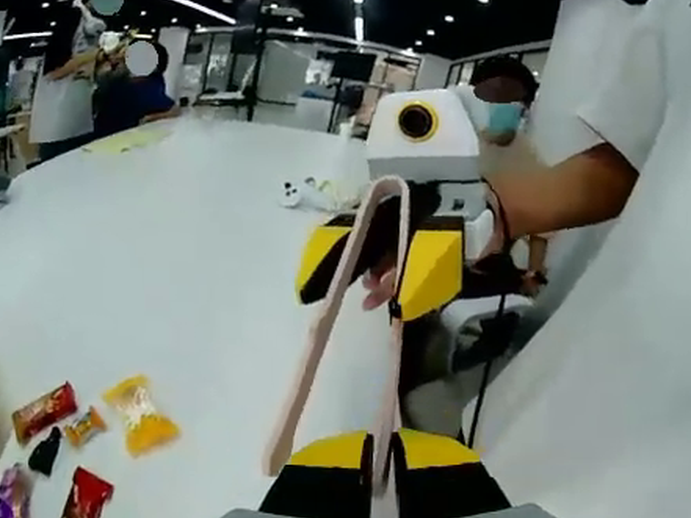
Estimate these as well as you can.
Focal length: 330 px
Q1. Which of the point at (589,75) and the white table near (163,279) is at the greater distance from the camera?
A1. The point at (589,75) is more distant.

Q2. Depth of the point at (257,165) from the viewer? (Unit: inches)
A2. 37.1 in.

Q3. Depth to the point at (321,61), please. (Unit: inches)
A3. 210.9 in or so.

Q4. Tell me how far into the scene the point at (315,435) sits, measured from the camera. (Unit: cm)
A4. That's 26.4 cm.

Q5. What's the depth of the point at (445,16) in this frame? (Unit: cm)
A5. It's roughly 397.6 cm from the lens.

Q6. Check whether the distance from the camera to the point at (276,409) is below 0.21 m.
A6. no

